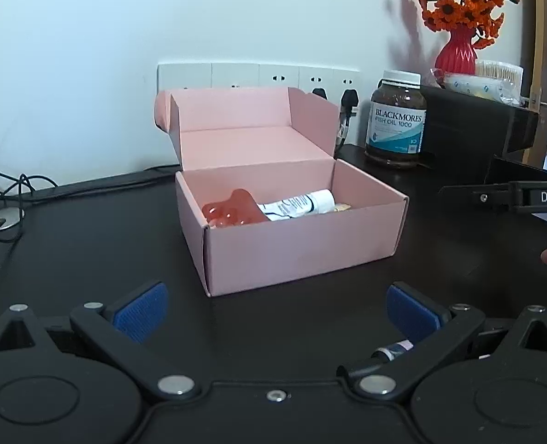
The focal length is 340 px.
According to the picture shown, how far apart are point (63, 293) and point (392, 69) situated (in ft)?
2.556

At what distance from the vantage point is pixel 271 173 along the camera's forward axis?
1.138ft

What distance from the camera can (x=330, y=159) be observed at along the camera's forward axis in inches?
14.48

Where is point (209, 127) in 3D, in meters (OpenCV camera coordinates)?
(-0.079, -0.117, 0.412)

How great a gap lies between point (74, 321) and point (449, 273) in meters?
0.291

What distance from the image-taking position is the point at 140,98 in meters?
0.457

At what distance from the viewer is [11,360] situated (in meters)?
0.056

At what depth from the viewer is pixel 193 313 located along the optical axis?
0.744 feet

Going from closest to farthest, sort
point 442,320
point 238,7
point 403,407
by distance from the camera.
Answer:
point 403,407 → point 442,320 → point 238,7

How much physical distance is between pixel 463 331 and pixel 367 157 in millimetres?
538

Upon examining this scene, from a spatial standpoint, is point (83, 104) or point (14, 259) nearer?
point (14, 259)

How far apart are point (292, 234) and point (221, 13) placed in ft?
1.368

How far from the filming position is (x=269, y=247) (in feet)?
0.789

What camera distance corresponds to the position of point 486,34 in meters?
0.591

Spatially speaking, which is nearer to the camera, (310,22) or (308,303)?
(308,303)

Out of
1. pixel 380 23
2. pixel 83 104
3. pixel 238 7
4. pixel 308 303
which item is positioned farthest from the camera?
pixel 380 23

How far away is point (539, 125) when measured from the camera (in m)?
1.185

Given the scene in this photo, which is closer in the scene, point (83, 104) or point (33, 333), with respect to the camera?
point (33, 333)

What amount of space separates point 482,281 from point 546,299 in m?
0.071

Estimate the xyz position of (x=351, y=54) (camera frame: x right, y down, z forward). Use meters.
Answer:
(0.160, -0.343, 0.637)

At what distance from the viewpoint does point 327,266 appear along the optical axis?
27.4 centimetres

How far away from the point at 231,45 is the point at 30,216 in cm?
39.3

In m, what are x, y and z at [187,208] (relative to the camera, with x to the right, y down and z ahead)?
(-0.066, -0.010, 0.258)
